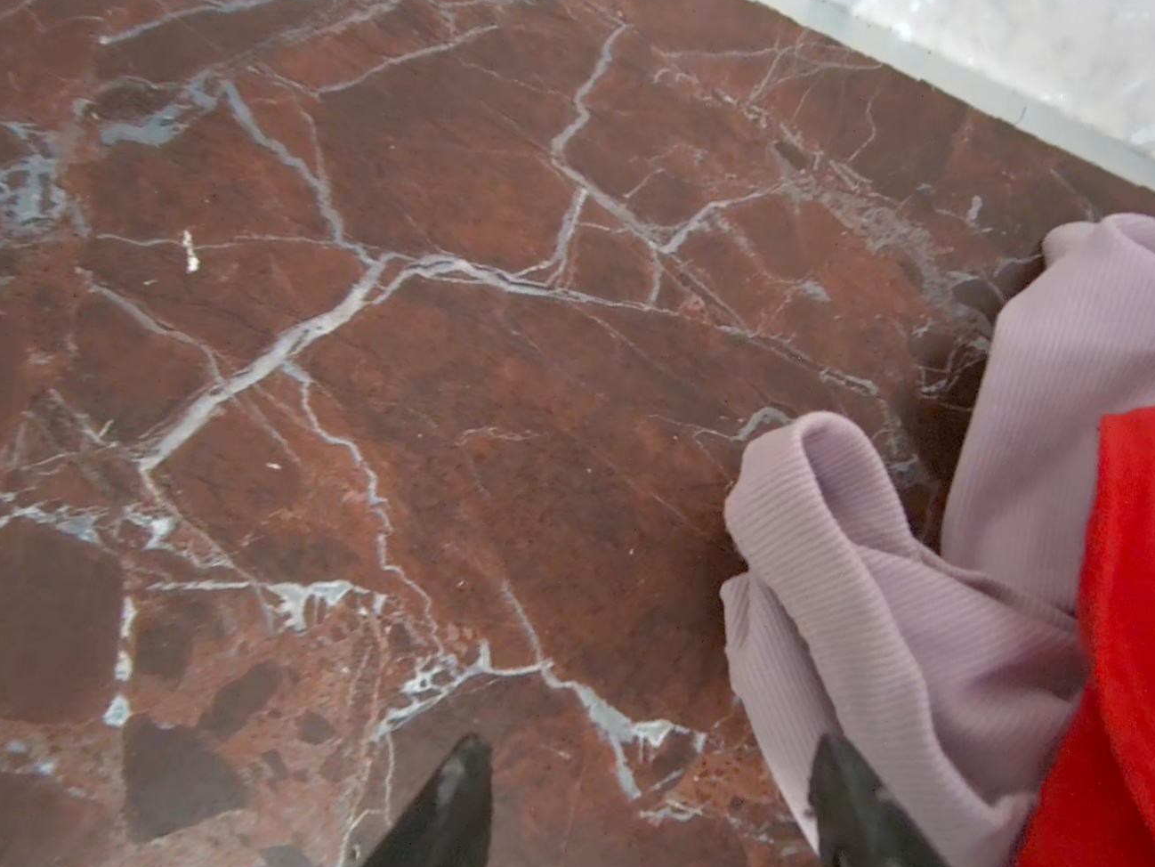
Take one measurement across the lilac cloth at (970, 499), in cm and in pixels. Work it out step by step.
Real span ≈ 17.8 cm
Opposite edges: (789, 806), (1139, 216)
Span in pixels = sqrt((1139 - 789)^2 + (806 - 216)^2) = 686 px
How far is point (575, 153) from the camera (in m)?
0.19
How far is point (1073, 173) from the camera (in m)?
0.21
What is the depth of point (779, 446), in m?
0.14
